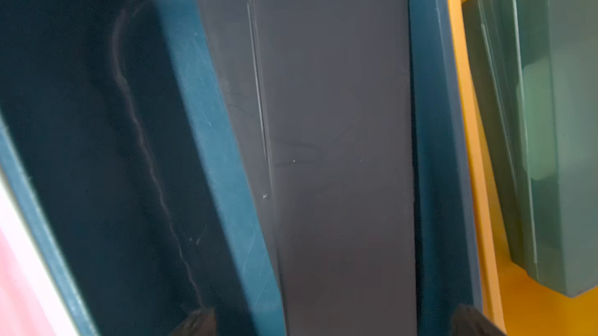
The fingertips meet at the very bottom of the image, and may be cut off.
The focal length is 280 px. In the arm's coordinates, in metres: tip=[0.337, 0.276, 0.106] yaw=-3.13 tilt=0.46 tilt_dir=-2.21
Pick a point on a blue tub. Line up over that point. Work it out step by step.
Blue tub: at (60, 124)
Where the gripper would land: (309, 279)
Gap right in the image ≈ -0.096 m
Gap up in the image ≈ 0.067 m
Image right, in the arm's axes = (cos(yaw), sin(yaw)) = (cos(-3.13), sin(-3.13)) = (-1.000, -0.012)
Image up, in the arm's axes = (-sin(yaw), cos(yaw)) = (0.012, -1.000)
Move = gap right × image right + gap up × image up = -0.096 × (-1.000, -0.012) + 0.067 × (0.012, -1.000) = (0.097, -0.066) m
Target = tip + move = (0.337, 0.276) + (0.097, -0.066) = (0.434, 0.210) m
Length of the move = √(0.097² + (-0.066)²) = 0.117 m
Already lined up (within 0.02 m)? 0.117 ≥ 0.02, so no
